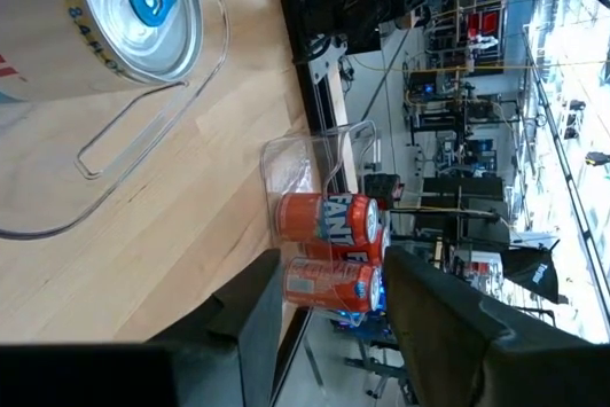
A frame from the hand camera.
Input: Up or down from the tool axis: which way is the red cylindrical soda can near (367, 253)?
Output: down
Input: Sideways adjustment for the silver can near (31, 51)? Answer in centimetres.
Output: 9.7 centimetres left
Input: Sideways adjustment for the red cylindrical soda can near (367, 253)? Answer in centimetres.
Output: 8.5 centimetres right
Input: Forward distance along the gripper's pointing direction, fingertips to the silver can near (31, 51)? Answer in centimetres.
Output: 3.7 centimetres
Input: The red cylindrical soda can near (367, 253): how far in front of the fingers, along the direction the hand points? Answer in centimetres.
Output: 33.0 centimetres
